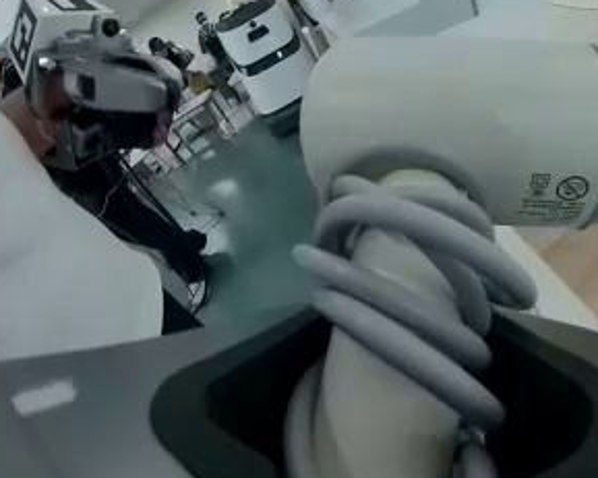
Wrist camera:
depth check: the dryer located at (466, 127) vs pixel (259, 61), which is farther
pixel (259, 61)
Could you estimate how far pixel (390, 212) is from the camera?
approximately 7.3cm
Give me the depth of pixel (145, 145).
approximately 28.8cm
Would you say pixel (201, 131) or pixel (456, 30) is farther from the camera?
pixel (201, 131)
